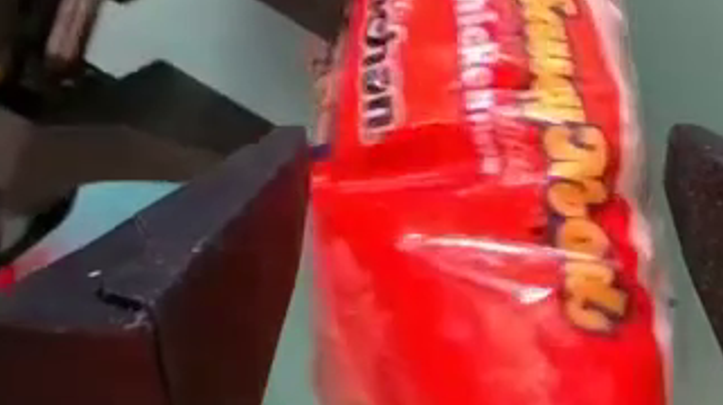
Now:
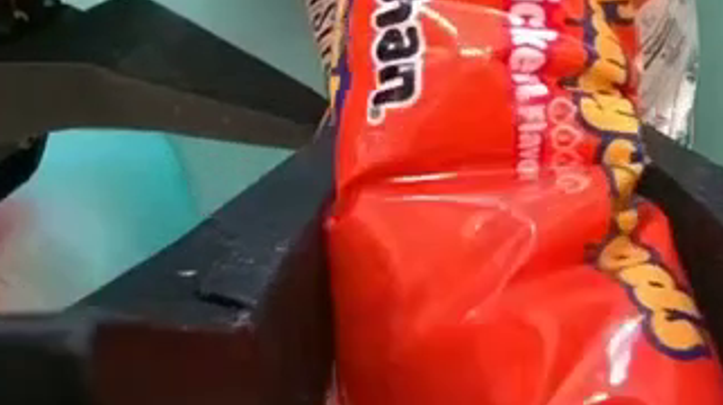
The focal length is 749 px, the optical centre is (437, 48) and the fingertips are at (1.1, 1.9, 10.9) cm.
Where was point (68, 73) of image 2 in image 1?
[107, 133]
